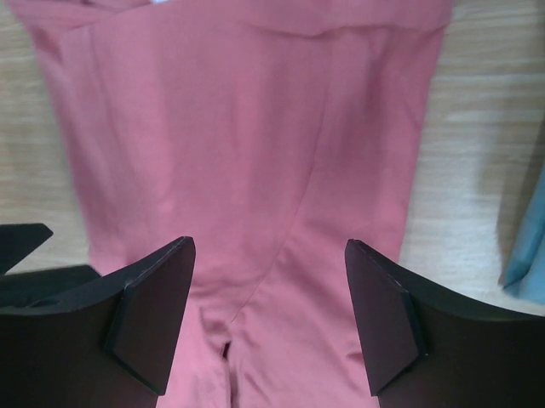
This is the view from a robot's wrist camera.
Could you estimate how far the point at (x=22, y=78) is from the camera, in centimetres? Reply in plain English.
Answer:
The point at (x=22, y=78) is at a depth of 25.8 cm.
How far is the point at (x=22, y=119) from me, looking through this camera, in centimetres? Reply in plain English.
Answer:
The point at (x=22, y=119) is at a depth of 26.9 cm.
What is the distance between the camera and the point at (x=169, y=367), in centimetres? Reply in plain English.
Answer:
From the viewpoint of this photo, the point at (x=169, y=367) is 11.7 cm away.
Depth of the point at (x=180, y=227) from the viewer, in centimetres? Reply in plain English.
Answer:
In this image, the depth of the point at (x=180, y=227) is roughly 24.5 cm.
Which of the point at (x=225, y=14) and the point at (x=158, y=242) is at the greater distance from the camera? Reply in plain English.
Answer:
Checking the point at (x=225, y=14) against the point at (x=158, y=242), the farther from the camera turns out to be the point at (x=158, y=242).
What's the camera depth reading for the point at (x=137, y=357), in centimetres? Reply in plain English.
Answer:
The point at (x=137, y=357) lies at roughly 8.9 cm from the camera.
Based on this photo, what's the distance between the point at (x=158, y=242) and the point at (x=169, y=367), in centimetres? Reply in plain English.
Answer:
Straight-line distance, the point at (x=158, y=242) to the point at (x=169, y=367): 14.9 cm.
